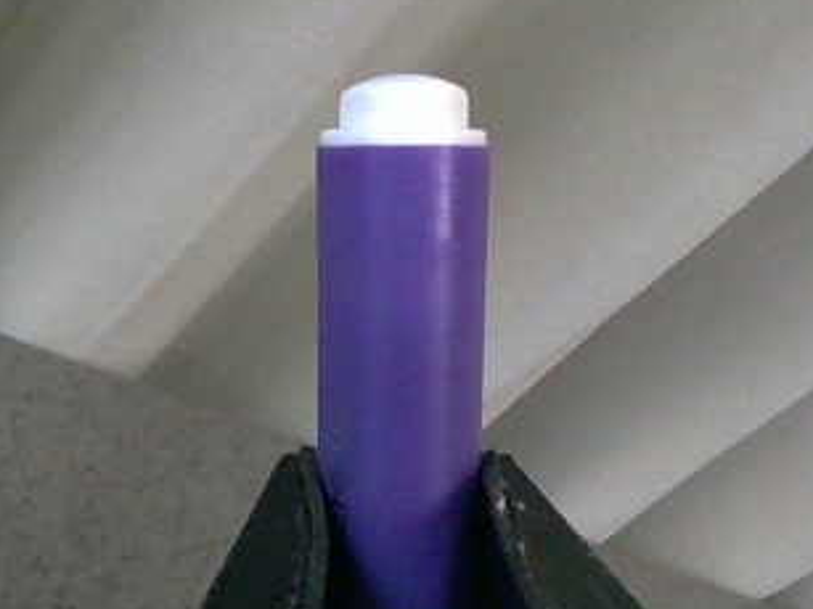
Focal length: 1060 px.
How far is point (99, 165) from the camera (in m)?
0.35
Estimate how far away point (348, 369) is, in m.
0.09
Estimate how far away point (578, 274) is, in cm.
40.3
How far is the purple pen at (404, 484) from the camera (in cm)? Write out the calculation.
Physical size ~ 1.2 cm
Edge pixels: (323, 484), (471, 484)
Size in pixels = 471 - 323 = 148 px
Distance = focal length * physical size / size in pixels = 1060 * 1.2 / 148 = 8.6 cm
